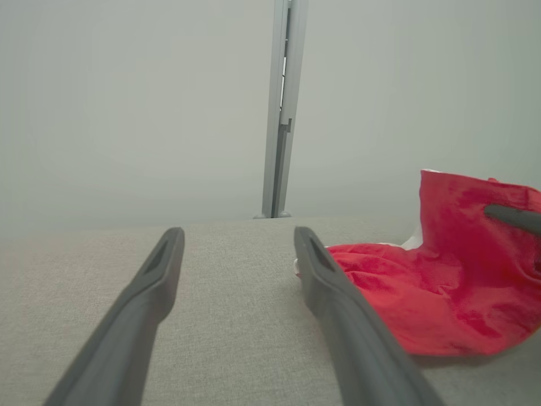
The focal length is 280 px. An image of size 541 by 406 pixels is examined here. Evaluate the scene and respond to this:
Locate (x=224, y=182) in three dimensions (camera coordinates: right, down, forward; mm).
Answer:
(-125, -55, 737)

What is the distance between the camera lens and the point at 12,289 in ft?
0.871

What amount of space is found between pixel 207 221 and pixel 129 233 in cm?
36.2

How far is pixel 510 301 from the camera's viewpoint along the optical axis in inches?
9.81

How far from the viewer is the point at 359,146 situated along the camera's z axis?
0.803 metres

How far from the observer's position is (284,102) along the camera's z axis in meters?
0.707

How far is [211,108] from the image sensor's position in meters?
0.657

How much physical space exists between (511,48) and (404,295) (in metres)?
0.926

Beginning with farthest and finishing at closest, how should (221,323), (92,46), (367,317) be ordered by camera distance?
(92,46), (221,323), (367,317)

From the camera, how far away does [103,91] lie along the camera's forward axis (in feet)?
1.895

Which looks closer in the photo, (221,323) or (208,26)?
(221,323)

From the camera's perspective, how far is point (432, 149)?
863mm

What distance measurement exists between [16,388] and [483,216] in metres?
0.430

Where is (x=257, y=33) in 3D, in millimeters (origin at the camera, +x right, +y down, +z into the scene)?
(-28, -377, 623)

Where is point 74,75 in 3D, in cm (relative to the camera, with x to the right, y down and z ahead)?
(-41.6, -27.2, 55.0)

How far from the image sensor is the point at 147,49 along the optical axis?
57.4 cm

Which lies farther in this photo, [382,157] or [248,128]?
[382,157]

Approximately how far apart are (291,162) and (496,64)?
24.66 inches

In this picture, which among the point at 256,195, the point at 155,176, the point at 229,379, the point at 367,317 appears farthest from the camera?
the point at 256,195

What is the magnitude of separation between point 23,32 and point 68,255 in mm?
493

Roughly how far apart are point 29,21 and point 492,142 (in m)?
1.243

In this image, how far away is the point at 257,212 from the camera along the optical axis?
0.796 m

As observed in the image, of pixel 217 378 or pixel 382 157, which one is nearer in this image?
pixel 217 378
